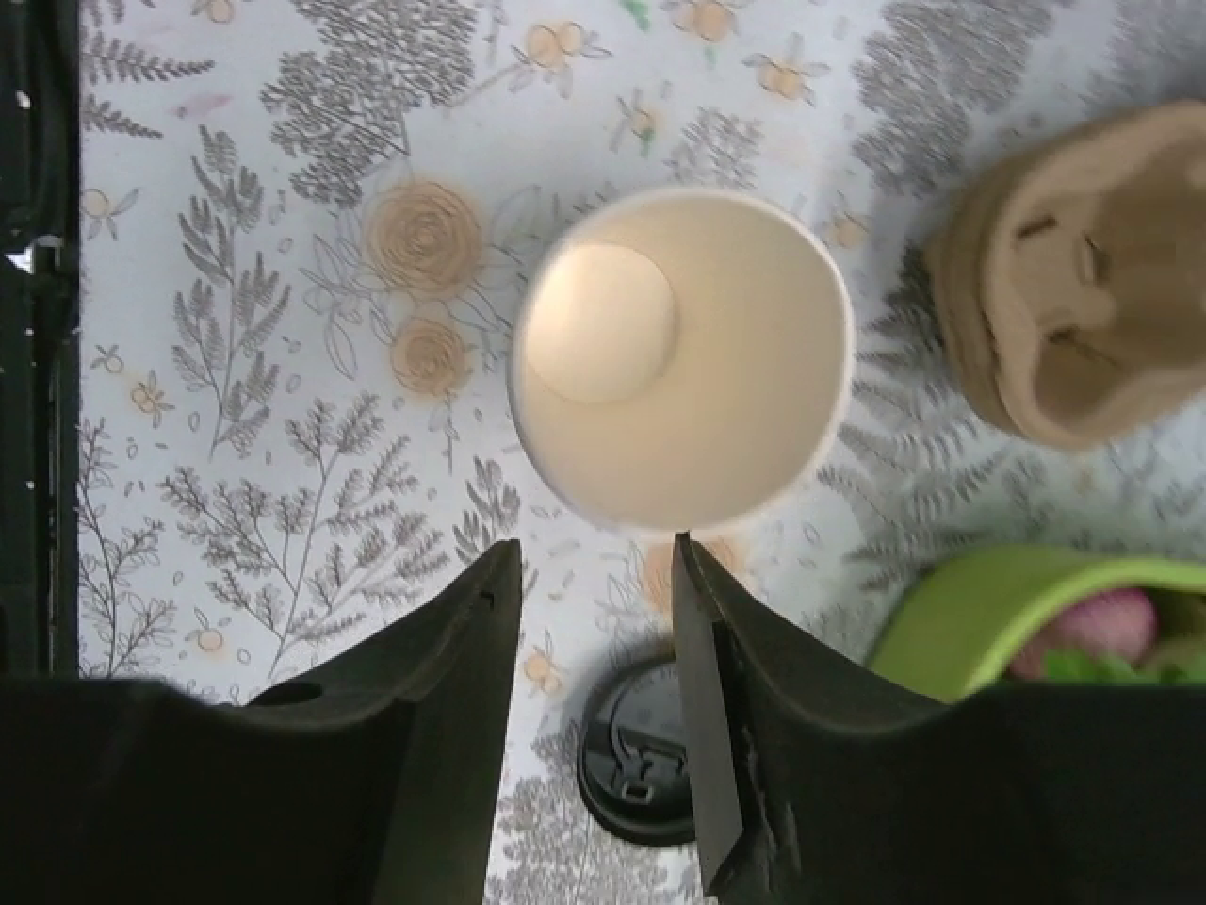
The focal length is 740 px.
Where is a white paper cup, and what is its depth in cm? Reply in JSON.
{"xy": [730, 410], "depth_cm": 22.9}
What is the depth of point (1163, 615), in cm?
31.3
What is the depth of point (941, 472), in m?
0.336
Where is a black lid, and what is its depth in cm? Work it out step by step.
Pixel: (634, 781)
Endpoints: (623, 672), (640, 843)
Span in pixels = √((640 - 623)² + (843 - 672)²) = 172 px
Actual span ≈ 7.9 cm
Depth = focal length · actual span / span in pixels = 740 · 7.9 / 172 = 34.0 cm
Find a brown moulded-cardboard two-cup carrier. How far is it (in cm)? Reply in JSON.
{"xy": [1069, 259], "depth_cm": 28.8}
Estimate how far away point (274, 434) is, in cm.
26.9
